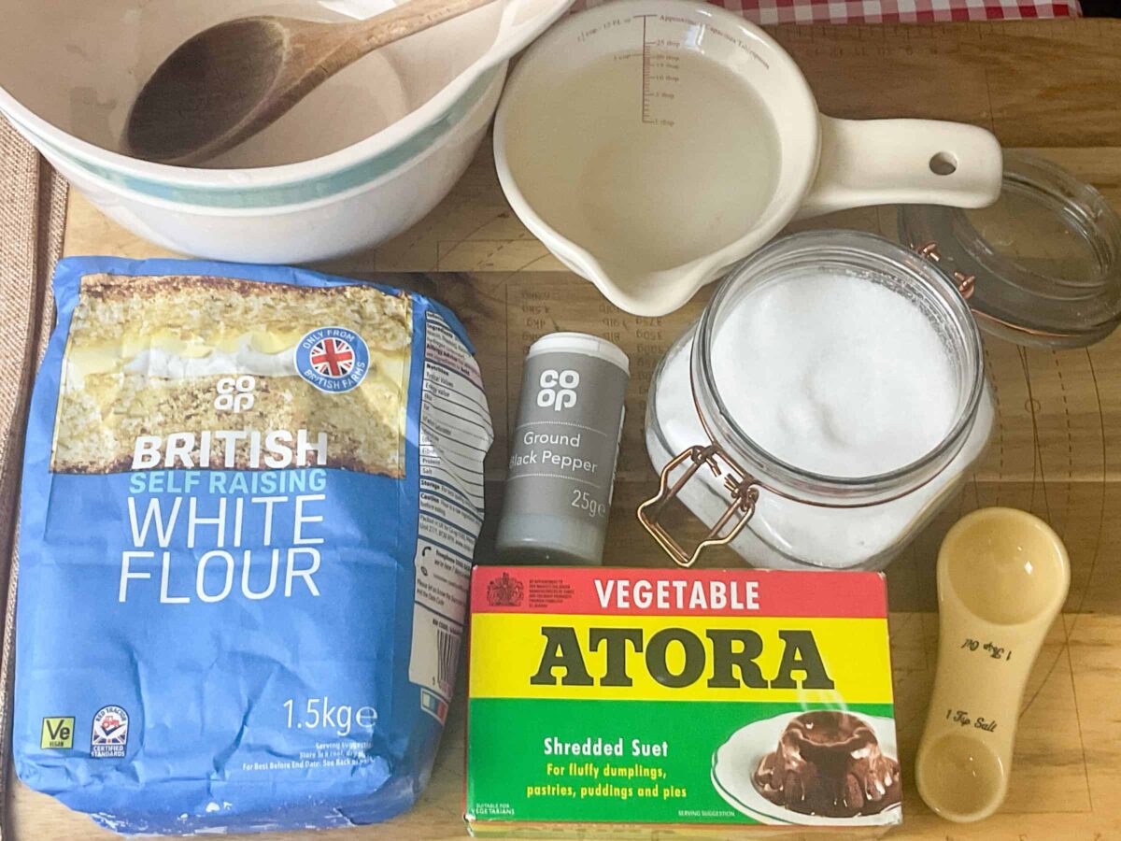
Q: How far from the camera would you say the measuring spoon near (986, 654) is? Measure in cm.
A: The measuring spoon near (986, 654) sits about 53.3 centimeters away.
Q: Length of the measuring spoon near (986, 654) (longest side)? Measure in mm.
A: I'd put the measuring spoon near (986, 654) at 100 millimeters.
